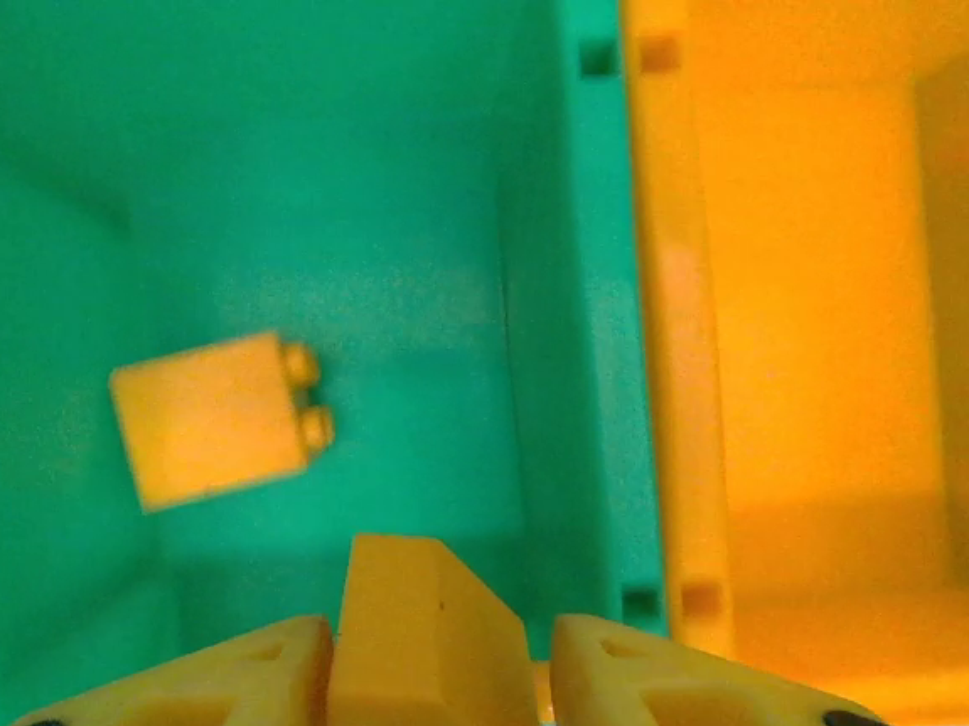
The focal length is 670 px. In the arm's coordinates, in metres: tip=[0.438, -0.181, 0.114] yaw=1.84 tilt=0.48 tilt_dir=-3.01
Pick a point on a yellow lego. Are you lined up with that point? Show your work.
Yellow lego: at (430, 666)
Going straight down, the gripper lands at: (441, 649)
Gap right in the picture ≈ -0.003 m
Gap up in the picture ≈ 0.005 m, ignoring height (the point only appears below the landing spot because of the viewpoint)
Picture right, in the arm's axes = (cos(yaw), sin(yaw)) = (cos(1.84), sin(1.84)) = (-0.266, 0.964)
Picture up, in the arm's axes = (-sin(yaw), cos(yaw)) = (-0.964, -0.266)
Move = gap right × picture right + gap up × picture up = -0.003 × (-0.266, 0.964) + 0.005 × (-0.964, -0.266) = (-0.004, -0.004) m
New position = tip + move = (0.438, -0.181) + (-0.004, -0.004) = (0.434, -0.185) m
Distance to move = √((-0.004)² + (-0.004)²) = 0.006 m
Lined up (within 0.02 m)? 0.006 < 0.02, so yes
